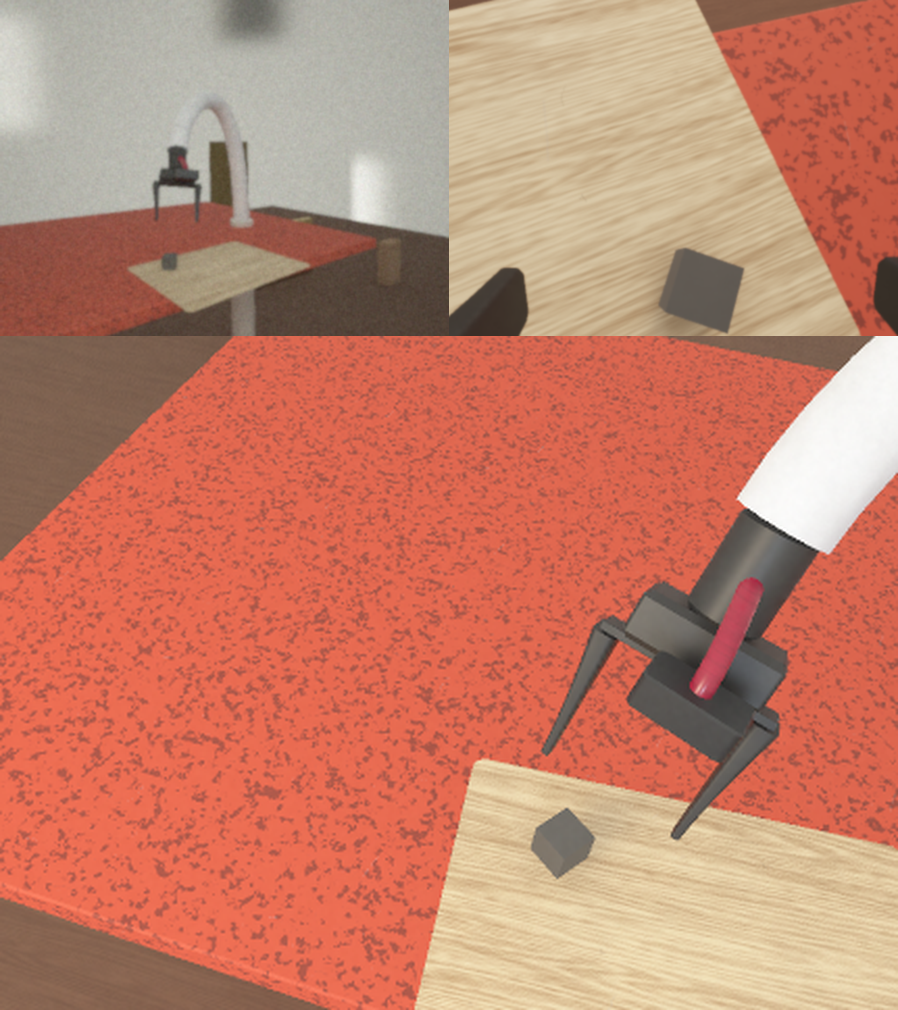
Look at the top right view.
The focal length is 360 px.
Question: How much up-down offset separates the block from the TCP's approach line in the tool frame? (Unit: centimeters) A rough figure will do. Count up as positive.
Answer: -5

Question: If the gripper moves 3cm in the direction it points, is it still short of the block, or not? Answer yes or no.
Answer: Yes

